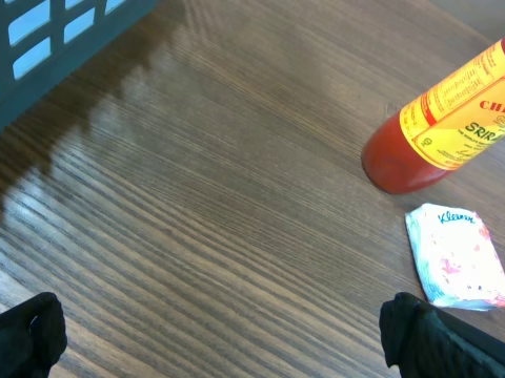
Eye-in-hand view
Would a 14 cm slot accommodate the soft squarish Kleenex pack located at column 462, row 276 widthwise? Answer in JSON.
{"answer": true}
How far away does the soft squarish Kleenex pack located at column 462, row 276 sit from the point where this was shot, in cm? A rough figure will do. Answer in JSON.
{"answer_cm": 23}
